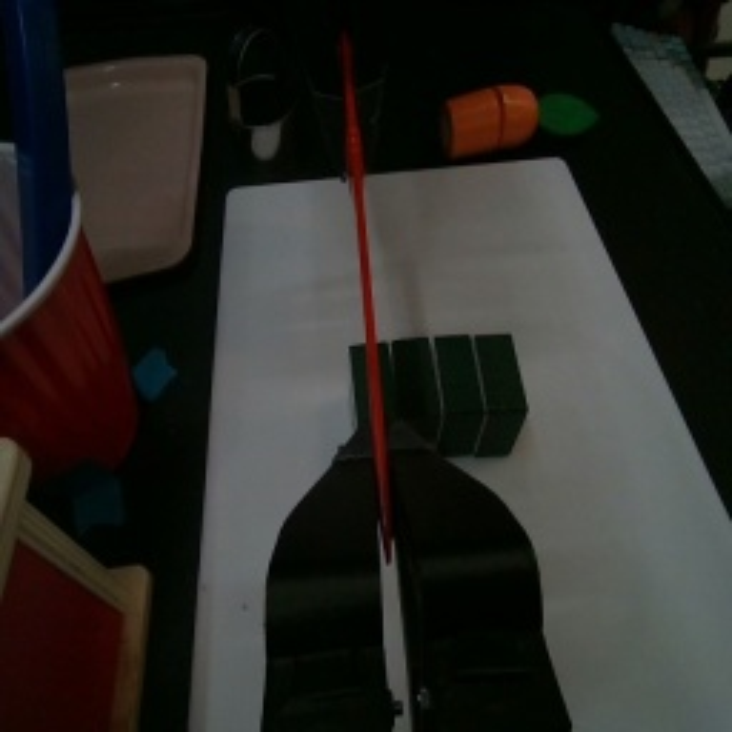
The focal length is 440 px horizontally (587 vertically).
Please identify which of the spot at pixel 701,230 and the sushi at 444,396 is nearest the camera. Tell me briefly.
The sushi at 444,396, by the look of it.
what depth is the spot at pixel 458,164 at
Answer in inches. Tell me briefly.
It's 14.6 inches away.
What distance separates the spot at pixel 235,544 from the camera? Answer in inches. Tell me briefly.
8.7 inches.
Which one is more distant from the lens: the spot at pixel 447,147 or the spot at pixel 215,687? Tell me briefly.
That would be the spot at pixel 447,147.
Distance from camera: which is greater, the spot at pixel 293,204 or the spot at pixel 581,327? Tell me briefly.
the spot at pixel 293,204
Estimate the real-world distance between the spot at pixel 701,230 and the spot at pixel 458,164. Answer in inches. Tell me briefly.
approx 7.4 inches
